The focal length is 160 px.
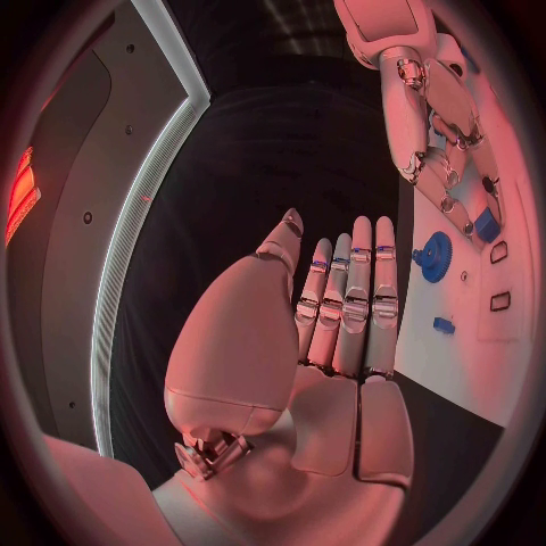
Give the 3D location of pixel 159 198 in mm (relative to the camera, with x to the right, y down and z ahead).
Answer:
(-821, -427, 869)

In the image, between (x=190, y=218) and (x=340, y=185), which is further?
(x=190, y=218)

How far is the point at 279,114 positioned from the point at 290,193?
516mm

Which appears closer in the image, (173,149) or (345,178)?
(345,178)

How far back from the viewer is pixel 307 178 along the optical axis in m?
0.56

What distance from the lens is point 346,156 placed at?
0.54m

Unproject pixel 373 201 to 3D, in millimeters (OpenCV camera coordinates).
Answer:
(352, -206, 468)

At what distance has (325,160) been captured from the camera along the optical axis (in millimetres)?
559

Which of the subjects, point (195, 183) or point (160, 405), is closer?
point (160, 405)

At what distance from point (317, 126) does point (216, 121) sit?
0.81 meters

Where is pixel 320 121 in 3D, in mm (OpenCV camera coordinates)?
(227, -621, 623)

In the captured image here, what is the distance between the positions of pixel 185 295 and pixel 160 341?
243 millimetres

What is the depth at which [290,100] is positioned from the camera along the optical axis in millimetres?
729

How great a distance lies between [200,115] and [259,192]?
48.78 inches

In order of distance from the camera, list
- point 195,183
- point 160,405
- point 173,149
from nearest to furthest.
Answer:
point 160,405, point 195,183, point 173,149

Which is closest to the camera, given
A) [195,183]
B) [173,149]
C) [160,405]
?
[160,405]

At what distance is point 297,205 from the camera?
550mm

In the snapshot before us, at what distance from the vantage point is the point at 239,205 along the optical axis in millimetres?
624

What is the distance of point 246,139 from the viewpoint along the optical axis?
731mm

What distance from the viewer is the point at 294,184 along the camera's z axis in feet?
1.88

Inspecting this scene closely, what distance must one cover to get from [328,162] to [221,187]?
1.639 ft

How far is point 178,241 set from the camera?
27.14 inches

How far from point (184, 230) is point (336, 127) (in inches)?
33.52
